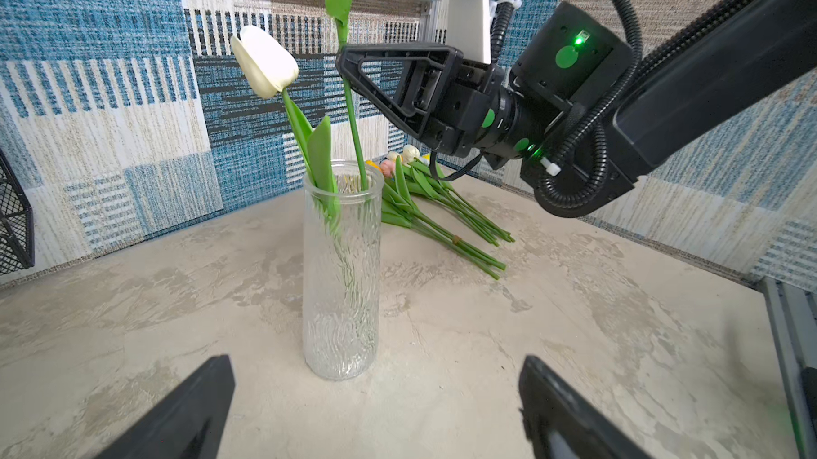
Query: Picture a shutter sliding down over the image from the top. Which gets covered first: the vase near [343, 215] or the white tulip near [268, 65]?
Result: the white tulip
Query: Would telling the robot to swing its gripper rightward in the camera frame send it toward it or away from it, with respect to the white tulip near [268, 65]?
Result: away from it
Query: If the robot collected items in top-down order as shown in the photo, which of the vase near [343, 215] or the white tulip near [268, 65] would be collected earlier?
Result: the white tulip
